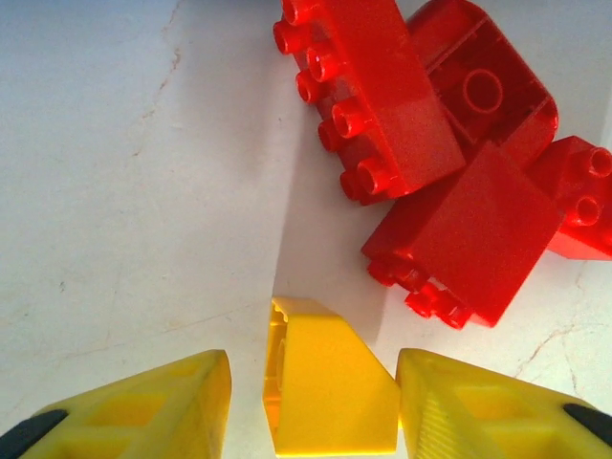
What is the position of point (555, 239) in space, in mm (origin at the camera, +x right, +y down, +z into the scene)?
(81, 3, 122)

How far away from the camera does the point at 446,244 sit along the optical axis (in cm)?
9.2

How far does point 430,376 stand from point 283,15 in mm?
103

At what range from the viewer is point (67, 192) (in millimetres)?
103

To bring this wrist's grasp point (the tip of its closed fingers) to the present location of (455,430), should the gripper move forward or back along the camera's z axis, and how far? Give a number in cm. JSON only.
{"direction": "back", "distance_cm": 3.5}

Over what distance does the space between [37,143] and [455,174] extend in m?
0.11

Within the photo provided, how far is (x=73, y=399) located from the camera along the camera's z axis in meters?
0.07

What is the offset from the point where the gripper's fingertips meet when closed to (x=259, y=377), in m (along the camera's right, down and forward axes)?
(-0.016, 0.009, 0.019)

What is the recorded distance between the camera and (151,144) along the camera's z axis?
108 mm

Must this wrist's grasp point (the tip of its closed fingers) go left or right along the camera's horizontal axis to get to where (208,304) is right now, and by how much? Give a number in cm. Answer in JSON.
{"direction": "left", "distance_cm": 3.0}

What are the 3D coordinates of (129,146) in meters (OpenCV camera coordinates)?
(-0.051, -0.023, 0.107)

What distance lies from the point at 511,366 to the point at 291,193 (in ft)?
0.32

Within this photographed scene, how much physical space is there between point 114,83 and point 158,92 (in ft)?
0.04

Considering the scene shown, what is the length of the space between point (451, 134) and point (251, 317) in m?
0.07

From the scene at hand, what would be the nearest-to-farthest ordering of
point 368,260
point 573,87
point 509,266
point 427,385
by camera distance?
point 427,385
point 509,266
point 368,260
point 573,87

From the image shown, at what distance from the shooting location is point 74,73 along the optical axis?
10.4 centimetres

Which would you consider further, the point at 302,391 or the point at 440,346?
the point at 440,346

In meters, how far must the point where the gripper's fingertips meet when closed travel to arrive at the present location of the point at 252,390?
0.03

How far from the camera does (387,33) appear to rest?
9.2 centimetres

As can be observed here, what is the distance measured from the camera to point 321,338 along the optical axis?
0.08 meters

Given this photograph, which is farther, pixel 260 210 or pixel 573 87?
pixel 573 87

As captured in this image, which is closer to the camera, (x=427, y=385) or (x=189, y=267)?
(x=427, y=385)

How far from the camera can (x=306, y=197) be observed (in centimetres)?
11.7

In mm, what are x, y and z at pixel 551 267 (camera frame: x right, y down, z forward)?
(89, 14, 136)

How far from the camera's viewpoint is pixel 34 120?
10.2cm

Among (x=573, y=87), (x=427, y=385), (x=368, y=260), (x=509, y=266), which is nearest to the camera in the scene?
(x=427, y=385)

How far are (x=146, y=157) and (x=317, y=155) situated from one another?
0.05 metres
